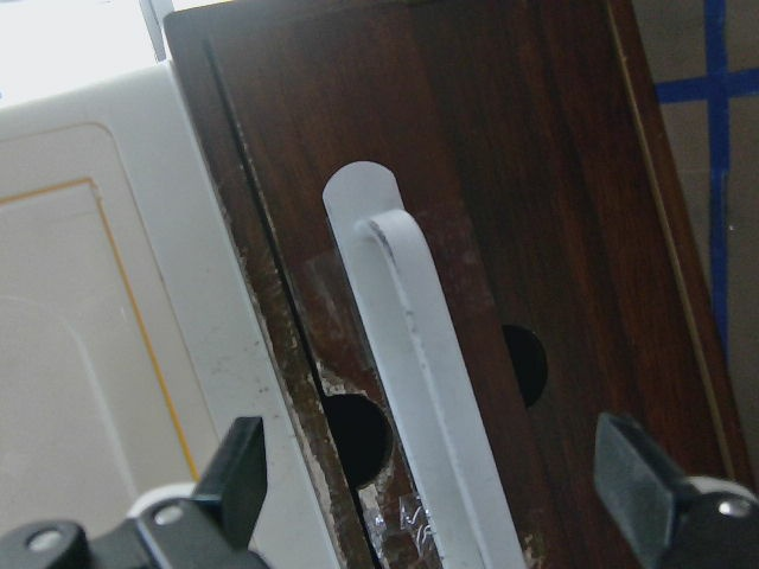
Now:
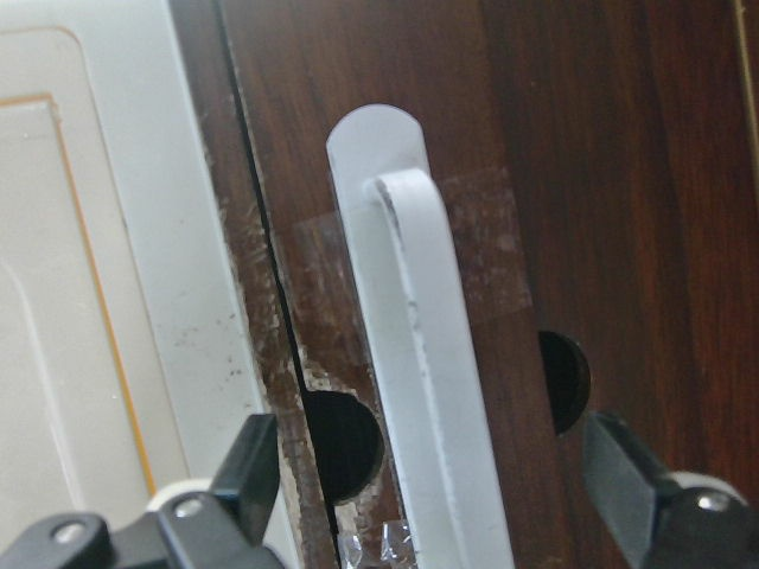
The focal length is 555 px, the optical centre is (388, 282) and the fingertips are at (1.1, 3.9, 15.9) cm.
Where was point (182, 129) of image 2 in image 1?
[202, 196]
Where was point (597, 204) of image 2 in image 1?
[534, 219]
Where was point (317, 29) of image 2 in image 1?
[305, 107]
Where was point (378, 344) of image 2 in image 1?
[380, 350]
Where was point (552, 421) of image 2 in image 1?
[521, 397]
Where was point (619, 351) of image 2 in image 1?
[566, 334]
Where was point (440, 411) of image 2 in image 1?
[439, 393]
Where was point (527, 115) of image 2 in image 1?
[472, 156]
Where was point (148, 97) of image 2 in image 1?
[172, 172]
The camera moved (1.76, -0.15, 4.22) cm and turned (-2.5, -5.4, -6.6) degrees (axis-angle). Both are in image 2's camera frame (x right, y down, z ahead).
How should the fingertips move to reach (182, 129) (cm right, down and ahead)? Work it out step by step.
Same point in image 1: (202, 196)
Lens distortion: small
Without the rotation = (202, 196) rotated by (2.5, 5.4, 6.6) degrees = (269, 156)
Disparity in x = 269 - 182 = 87 px
Pixels from centre = 269 - 388 = -119 px
Depth = (focal length · move right - pixels from centre · move ahead) / disparity = (555 · 1.76 - (-119) · 4.22) / 87 = (976.8 - (-502.18)) / 87 = 1478.98 / 87 = 17.0 cm
Right of the camera = (x - centre x) · depth / focal length = (182 - 388) · 17.0 / 555 = -6.3 cm
Down from the camera = (y - centre y) · depth / focal length = (129 - 282) · 17.0 / 555 = -4.7 cm
From the fingertips = (right, down, depth) - fingertips = (-6.3, -4.7, 17.0) - (1.1, 3.9, 15.9) = (-7.4, -8.6, 1.1) cm
Between the fingers? no
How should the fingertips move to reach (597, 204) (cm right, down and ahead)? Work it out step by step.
Same point in image 1: (534, 219)
Lens distortion: small
Without the rotation = (534, 219) rotated by (2.5, 5.4, 6.6) degrees = (600, 213)
Disparity in y = 213 - 204 = 9 px, too small to triangulate
Estimated depth ≈ 19.6 cm
Right of the camera = (x - centre x) · depth / focal length = (597 - 388) · 19.6 / 555 = 7.4 cm
Down from the camera = (y - centre y) · depth / focal length = (204 - 282) · 19.6 / 555 = -2.8 cm
From the fingertips = (right, down, depth) - fingertips = (7.4, -2.8, 19.6) - (1.1, 3.9, 15.9) = (6.3, -6.7, 3.7) cm
Between the fingers? no
